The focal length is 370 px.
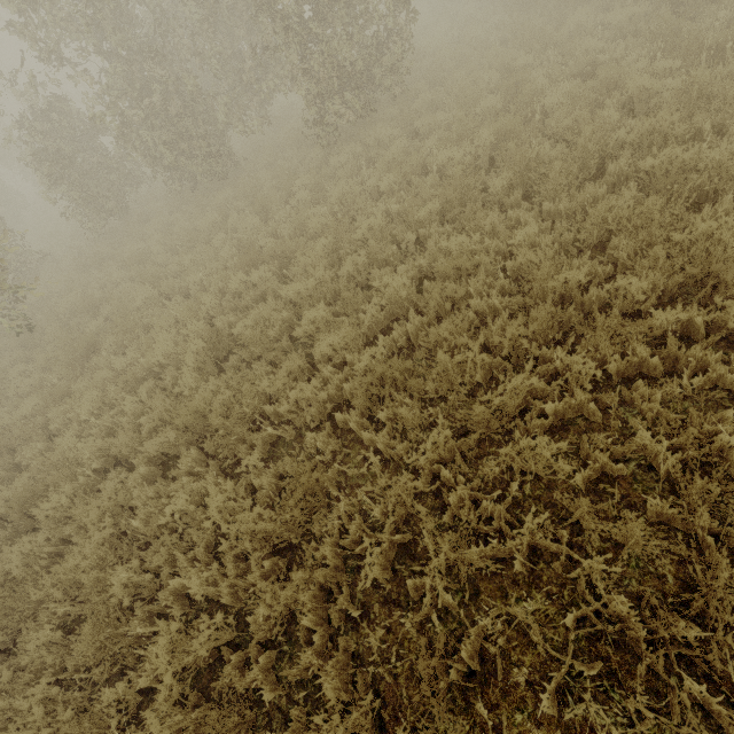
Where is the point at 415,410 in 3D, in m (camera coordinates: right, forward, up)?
(0.54, 4.07, -0.48)

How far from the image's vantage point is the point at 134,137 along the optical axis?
10.9 m

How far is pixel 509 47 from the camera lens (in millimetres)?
8961

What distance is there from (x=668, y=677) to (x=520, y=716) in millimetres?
1044

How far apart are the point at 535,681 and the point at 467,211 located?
585 cm

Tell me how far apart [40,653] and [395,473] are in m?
4.42

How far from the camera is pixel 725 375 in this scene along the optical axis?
10.8ft

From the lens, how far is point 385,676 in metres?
3.06

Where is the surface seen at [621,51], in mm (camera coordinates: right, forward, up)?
(4983, 7199, 6198)

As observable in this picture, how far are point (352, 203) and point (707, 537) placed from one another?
7.69 m

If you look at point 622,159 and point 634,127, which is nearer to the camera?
point 622,159

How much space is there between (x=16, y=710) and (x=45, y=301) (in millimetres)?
11725

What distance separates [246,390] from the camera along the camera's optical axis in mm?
5059

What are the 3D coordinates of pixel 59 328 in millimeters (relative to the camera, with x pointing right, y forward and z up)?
(-7683, 9156, 959)

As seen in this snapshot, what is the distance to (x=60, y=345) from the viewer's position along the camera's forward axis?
8.79m

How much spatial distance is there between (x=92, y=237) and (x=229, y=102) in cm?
777

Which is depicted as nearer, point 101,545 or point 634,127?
point 101,545

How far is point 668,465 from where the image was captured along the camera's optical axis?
304 centimetres

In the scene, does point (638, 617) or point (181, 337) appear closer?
point (638, 617)

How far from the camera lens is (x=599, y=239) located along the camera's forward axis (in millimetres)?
4914

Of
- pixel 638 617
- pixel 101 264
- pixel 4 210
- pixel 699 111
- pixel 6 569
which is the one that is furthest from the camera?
pixel 4 210

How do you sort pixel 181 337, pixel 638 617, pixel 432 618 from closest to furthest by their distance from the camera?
1. pixel 638 617
2. pixel 432 618
3. pixel 181 337

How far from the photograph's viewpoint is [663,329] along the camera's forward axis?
3.58 metres
